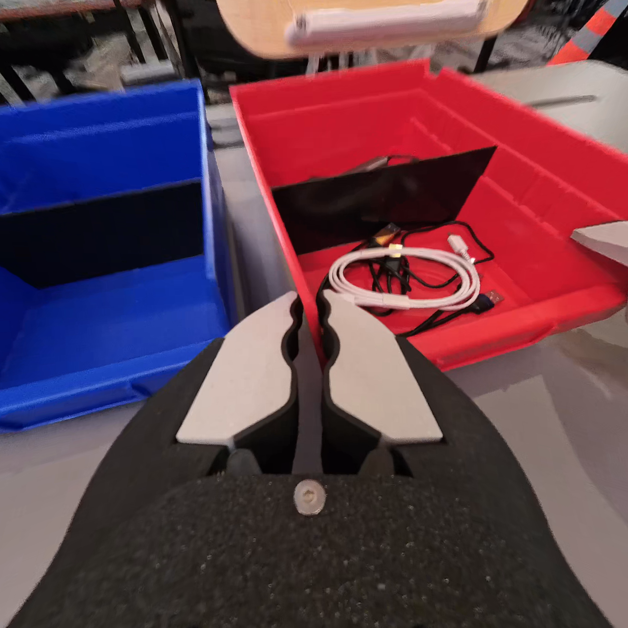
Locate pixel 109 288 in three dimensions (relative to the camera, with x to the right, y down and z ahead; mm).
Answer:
(-198, -24, 255)

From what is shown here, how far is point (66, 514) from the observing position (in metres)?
0.158

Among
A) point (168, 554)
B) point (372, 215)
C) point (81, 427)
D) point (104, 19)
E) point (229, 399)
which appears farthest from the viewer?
point (104, 19)

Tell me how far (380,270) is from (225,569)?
0.742ft

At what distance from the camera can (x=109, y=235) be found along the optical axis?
0.230m

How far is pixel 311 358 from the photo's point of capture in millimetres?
209

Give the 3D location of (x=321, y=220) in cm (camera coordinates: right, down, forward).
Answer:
(0.7, -8.3, 23.3)

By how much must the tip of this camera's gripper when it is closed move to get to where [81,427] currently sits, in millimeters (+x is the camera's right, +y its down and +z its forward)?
(-162, 90, 43)

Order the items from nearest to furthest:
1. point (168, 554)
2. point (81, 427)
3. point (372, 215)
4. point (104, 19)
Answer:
point (168, 554) < point (81, 427) < point (372, 215) < point (104, 19)

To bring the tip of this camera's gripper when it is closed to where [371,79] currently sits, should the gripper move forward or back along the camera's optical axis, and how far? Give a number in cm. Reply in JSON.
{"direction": "forward", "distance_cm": 12.8}

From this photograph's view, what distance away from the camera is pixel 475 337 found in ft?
0.481

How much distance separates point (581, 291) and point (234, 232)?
0.303m

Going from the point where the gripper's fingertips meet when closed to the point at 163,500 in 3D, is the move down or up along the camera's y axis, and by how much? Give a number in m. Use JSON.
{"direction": "down", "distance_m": 0.044}

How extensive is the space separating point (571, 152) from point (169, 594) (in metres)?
0.283

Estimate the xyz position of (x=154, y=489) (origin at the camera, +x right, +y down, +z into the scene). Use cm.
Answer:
(-3.2, 3.6, 5.4)

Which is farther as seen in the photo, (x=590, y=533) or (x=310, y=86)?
(x=310, y=86)

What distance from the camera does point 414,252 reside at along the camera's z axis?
0.235 meters

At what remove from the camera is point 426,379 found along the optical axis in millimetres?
78

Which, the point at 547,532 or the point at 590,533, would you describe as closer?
the point at 547,532

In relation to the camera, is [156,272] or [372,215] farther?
[156,272]

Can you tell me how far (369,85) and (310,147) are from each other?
0.082 meters

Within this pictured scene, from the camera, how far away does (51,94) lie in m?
2.152

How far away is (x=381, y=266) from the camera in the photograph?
0.783ft

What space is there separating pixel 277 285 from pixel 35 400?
17.7cm

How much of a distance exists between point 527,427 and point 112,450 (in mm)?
223

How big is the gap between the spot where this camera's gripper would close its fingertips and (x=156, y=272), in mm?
200

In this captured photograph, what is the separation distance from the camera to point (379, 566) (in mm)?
41
